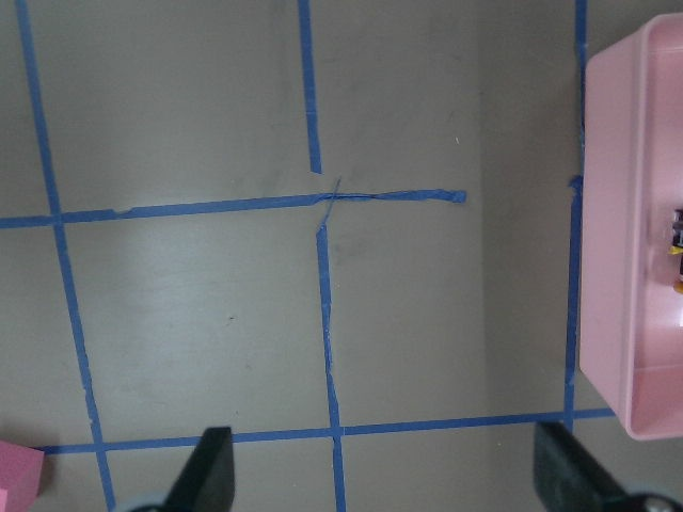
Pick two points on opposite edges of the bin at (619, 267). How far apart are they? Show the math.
Physical size ≈ 30.5 cm
Opposite edges: (631, 35), (631, 436)
Size in pixels = 436 - 35 = 401 px
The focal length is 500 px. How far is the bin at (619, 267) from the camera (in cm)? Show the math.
Depth = focal length · physical size / size in pixels = 500 · 30.5 / 401 = 38.0 cm
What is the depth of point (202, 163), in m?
0.448
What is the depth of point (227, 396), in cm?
49.6
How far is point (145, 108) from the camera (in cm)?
43.8
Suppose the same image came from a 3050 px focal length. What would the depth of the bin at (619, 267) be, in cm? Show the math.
Depth = focal length · physical size / size in pixels = 3050 · 30.5 / 401 = 232.0 cm
